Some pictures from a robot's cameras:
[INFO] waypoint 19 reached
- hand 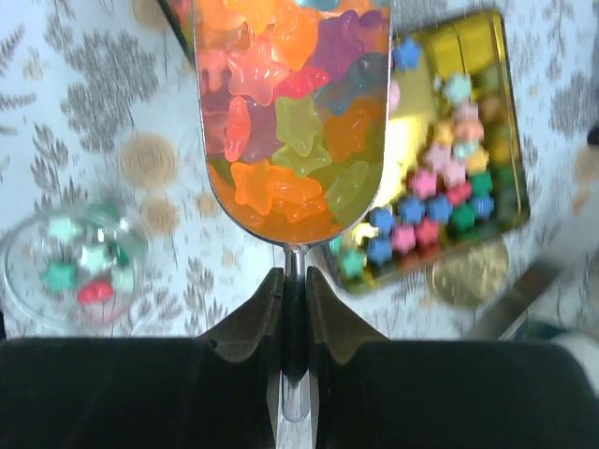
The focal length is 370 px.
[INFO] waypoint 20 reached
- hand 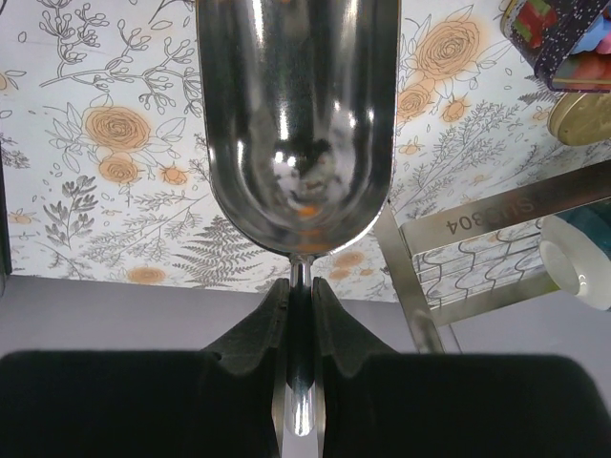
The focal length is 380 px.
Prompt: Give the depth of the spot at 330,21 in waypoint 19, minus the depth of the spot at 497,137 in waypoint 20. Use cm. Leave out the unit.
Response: -21.2

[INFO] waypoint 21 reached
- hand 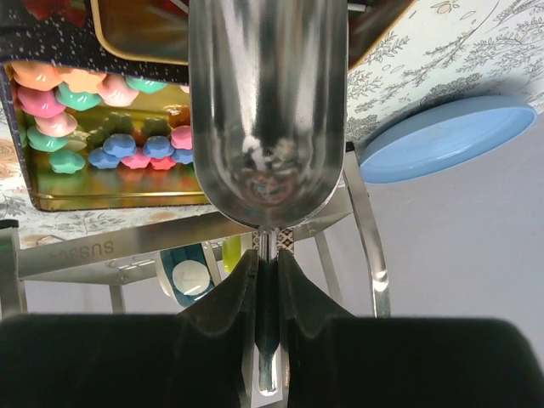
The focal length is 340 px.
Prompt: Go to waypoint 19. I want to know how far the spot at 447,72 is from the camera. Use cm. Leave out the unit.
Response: 29.6

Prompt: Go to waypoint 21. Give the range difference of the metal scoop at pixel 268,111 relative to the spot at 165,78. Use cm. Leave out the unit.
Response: -2.2

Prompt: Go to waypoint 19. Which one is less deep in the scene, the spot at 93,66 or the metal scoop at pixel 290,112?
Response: metal scoop at pixel 290,112

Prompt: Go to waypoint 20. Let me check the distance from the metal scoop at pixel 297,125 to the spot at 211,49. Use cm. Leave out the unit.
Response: 3.2

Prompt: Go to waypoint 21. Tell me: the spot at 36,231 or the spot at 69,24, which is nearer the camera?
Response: spot at 69,24

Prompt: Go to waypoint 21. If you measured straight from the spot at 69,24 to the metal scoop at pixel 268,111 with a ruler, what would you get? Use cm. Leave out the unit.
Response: 8.0

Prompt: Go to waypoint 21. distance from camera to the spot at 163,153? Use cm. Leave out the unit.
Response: 26.9

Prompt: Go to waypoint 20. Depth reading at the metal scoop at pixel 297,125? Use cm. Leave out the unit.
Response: 11.1

